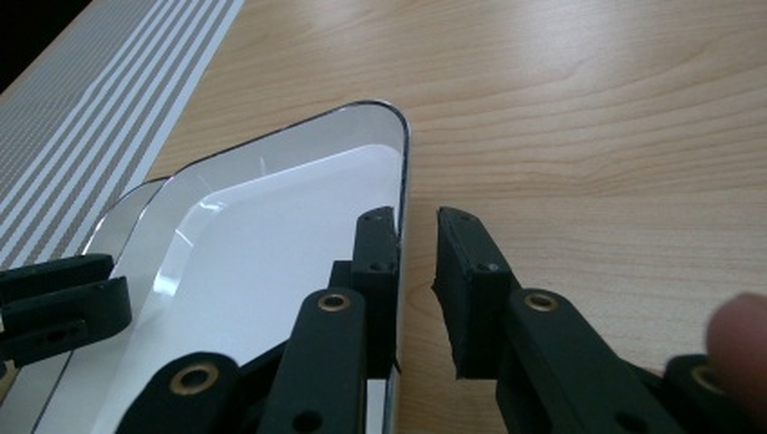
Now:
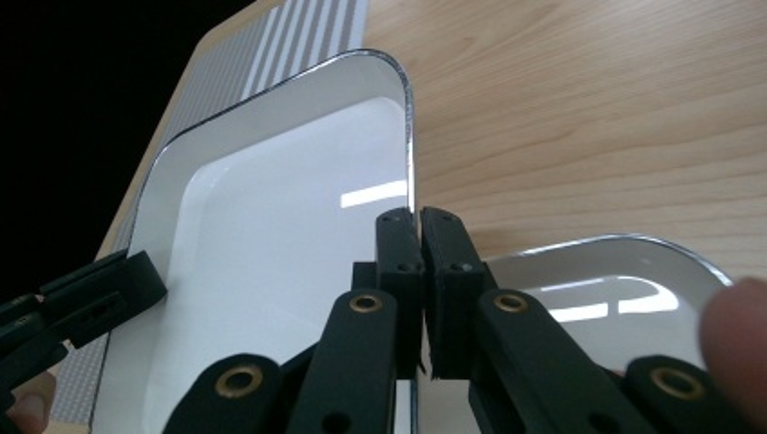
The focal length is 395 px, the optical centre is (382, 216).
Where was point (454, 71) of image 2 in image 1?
[291, 46]
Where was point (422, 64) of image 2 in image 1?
[272, 37]
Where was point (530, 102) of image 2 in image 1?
[330, 74]
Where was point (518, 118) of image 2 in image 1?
[317, 84]
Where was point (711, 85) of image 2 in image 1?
[431, 76]
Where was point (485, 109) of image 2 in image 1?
[300, 75]
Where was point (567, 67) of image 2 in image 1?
[360, 53]
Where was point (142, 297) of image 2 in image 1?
moved
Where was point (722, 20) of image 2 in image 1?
[453, 37]
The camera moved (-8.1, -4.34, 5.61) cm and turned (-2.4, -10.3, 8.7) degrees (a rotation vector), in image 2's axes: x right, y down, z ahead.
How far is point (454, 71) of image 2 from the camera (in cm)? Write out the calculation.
Match in image 1: (291, 46)
Lens distortion: small
Without the rotation = (291, 46) rotated by (2.4, 10.3, -8.7) degrees = (337, 42)
Disparity in x = 337 - 454 = -117 px
Pixels from centre = 337 - 382 = -45 px
Depth = (focal length * move right - pixels from centre * move ahead) / disparity = (395 * (-8.1) - (-45) * 5.61) / (-117) = (-3199.5 - (-252.45)) / (-117) = -2947.05 / (-117) = 25.2 cm
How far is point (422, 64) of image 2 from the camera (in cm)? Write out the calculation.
Match in image 1: (272, 37)
Lens distortion: small
Without the rotation = (272, 37) rotated by (2.4, 10.3, -8.7) degrees = (318, 37)
Disparity in x = 318 - 422 = -104 px
Pixels from centre = 318 - 382 = -64 px
Depth = (focal length * move right - pixels from centre * move ahead) / disparity = (395 * (-8.1) - (-64) * 5.61) / (-104) = (-3199.5 - (-359.04)) / (-104) = -2840.46 / (-104) = 27.3 cm
